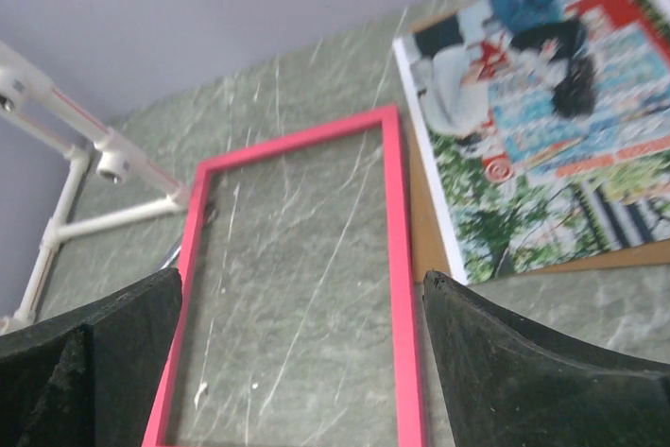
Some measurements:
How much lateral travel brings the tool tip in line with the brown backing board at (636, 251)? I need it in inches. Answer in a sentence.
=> Laterally, the brown backing board at (636, 251) lies away from the gripper tips by 11.3 in right.
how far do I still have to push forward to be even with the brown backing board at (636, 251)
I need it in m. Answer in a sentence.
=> Only counting the approach direction, the brown backing board at (636, 251) is forward of the fingertip plane by 0.132 m.
